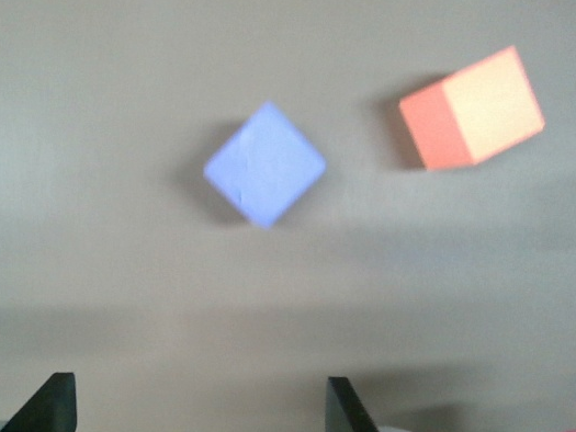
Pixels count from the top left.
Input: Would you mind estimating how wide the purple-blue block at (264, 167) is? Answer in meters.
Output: 0.065 m
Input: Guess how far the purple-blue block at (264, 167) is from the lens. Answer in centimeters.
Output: 28.2 cm
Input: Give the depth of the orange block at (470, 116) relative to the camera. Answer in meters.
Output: 0.295 m
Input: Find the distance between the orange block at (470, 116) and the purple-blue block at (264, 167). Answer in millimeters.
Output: 150 mm
